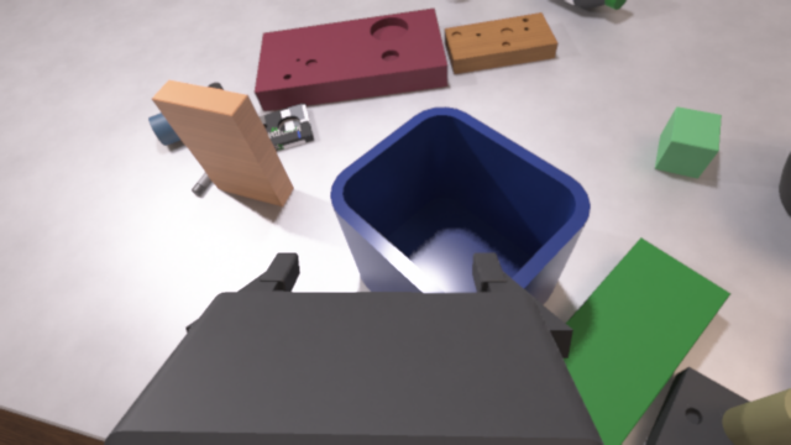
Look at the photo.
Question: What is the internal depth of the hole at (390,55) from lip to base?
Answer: 0.7 centimeters

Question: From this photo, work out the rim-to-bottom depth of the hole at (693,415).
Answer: 0.5 centimeters

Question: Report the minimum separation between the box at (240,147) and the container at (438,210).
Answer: 9.7 centimeters

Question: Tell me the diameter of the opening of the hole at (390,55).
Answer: 2.0 centimeters

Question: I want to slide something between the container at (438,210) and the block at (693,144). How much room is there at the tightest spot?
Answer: 14.3 centimeters

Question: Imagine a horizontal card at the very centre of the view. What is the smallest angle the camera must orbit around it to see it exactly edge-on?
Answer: 57 degrees

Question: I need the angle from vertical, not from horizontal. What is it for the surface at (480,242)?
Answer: 90 degrees

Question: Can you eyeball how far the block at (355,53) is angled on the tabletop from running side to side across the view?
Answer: 5 degrees

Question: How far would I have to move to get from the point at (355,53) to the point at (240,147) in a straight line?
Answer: 20.3 centimeters

